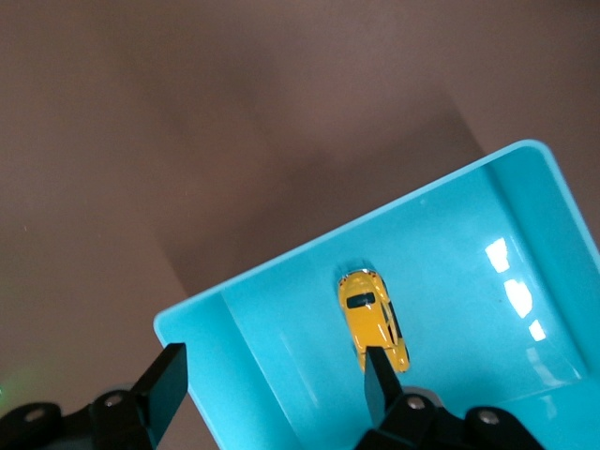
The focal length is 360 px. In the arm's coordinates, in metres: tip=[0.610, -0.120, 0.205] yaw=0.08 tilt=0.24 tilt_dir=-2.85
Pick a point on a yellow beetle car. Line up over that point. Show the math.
Yellow beetle car: pixel (366, 304)
Where the gripper would land: (338, 252)
Offset right in the picture ≈ 0.030 m
Offset up in the picture ≈ -0.039 m
Picture right, in the arm's axes = (cos(yaw), sin(yaw)) = (cos(0.08), sin(0.08)) = (0.997, 0.080)
Picture up, in the arm's axes = (-sin(yaw), cos(yaw)) = (-0.080, 0.997)
Move = offset right × picture right + offset up × picture up = 0.030 × (0.997, 0.080) + (-0.039) × (-0.080, 0.997) = (0.033, -0.036) m
Goal = tip + move = (0.610, -0.120) + (0.033, -0.036) = (0.643, -0.156) m
Distance to move = √(0.033² + (-0.036)²) = 0.049 m
Already lined up (within 0.02 m)? 0.049 ≥ 0.02, so no
